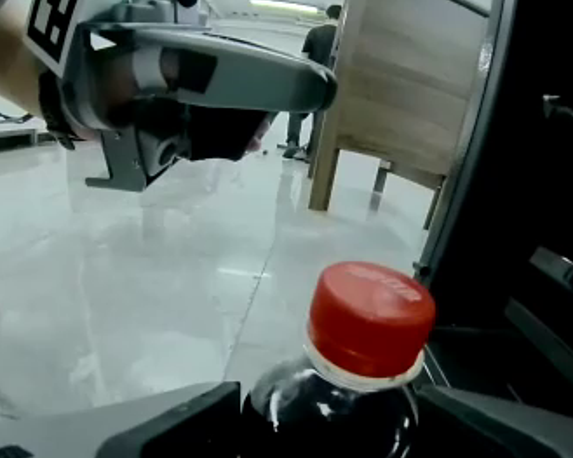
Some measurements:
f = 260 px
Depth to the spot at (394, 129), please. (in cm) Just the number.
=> 74.5
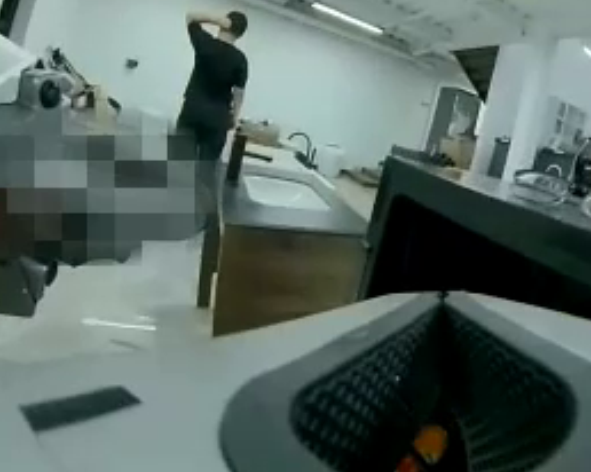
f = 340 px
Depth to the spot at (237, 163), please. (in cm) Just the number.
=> 143.2
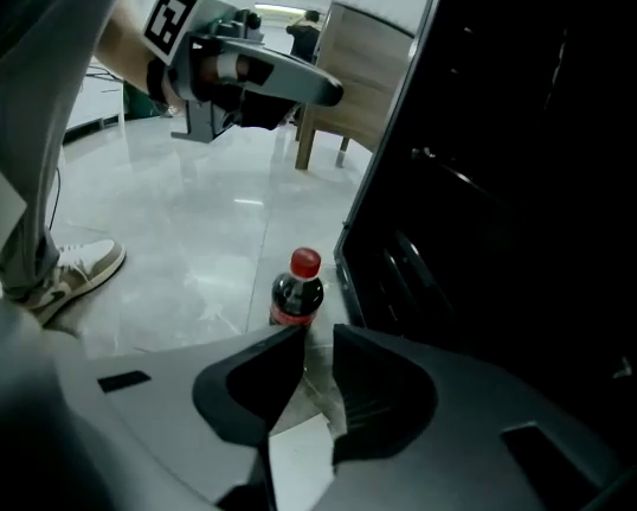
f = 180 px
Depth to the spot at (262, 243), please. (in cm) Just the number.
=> 40.5
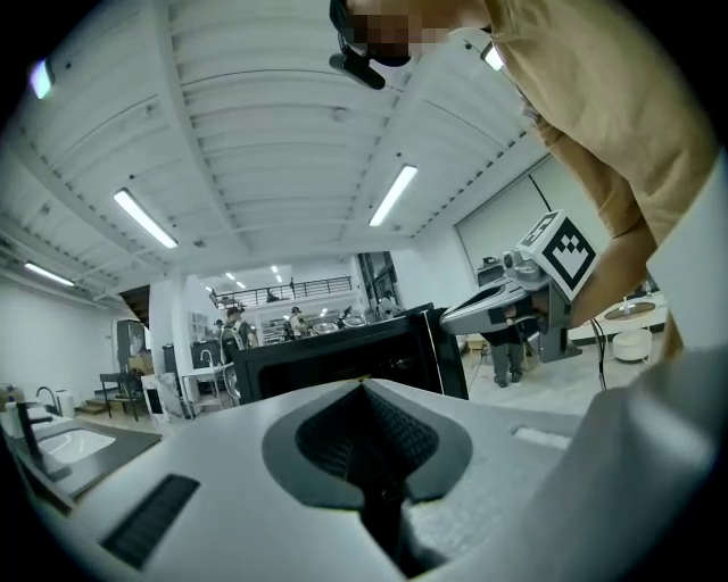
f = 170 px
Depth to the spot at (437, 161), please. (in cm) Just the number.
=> 208.2
